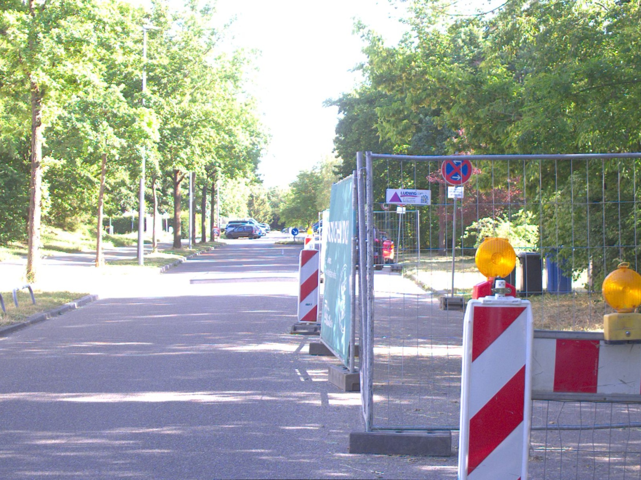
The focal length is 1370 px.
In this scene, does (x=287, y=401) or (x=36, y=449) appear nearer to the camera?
(x=36, y=449)

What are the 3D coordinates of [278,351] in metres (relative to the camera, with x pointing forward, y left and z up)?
(16.48, 0.51, -1.33)

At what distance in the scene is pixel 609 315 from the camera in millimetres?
20322

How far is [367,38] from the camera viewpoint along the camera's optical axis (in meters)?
26.7

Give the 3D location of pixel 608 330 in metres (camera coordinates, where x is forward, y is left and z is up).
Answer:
(18.10, -3.79, -1.18)

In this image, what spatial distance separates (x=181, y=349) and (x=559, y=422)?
22.6ft

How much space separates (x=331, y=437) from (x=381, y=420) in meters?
1.12

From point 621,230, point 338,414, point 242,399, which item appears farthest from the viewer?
point 621,230

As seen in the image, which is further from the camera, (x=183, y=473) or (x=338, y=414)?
(x=338, y=414)

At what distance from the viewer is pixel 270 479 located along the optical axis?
27.0ft

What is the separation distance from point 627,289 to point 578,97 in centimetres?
590

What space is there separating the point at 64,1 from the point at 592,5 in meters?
16.2

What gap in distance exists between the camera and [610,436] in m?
10.3

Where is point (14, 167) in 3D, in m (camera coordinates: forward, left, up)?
(65.68, 14.68, 3.45)

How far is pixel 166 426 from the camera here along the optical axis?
10.5m

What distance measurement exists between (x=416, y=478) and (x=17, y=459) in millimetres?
2680

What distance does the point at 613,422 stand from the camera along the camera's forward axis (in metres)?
11.1

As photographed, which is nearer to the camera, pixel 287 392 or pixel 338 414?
pixel 338 414

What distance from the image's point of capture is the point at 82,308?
2630cm

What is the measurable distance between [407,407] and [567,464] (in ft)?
9.28

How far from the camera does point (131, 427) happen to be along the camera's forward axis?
34.7 ft

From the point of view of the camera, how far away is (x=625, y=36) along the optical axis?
17314 millimetres

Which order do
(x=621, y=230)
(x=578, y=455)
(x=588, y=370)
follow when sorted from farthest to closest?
(x=621, y=230)
(x=578, y=455)
(x=588, y=370)
